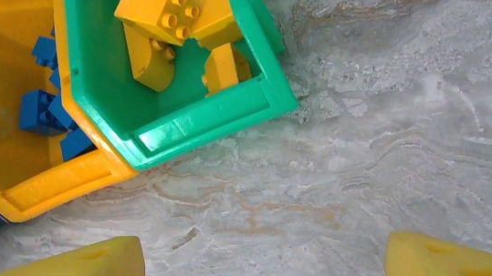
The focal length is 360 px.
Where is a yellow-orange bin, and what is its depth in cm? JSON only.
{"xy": [18, 173], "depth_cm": 28.4}
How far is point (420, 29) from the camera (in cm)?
22.6
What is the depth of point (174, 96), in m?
0.280
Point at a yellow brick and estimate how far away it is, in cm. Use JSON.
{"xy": [154, 6], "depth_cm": 22.6}
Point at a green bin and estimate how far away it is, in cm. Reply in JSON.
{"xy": [152, 127], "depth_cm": 22.6}
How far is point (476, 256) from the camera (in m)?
0.075
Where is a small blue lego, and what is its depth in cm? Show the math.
Location: (36, 120)
Endpoints: (30, 93), (45, 135)
Size in pixels = √((45 − 30)² + (135 − 93)²) = 45 px
True size ≈ 3.8 cm
Distance from the camera = focal length × true size / size in pixels = 360 × 3.8 / 45 = 30.4 cm
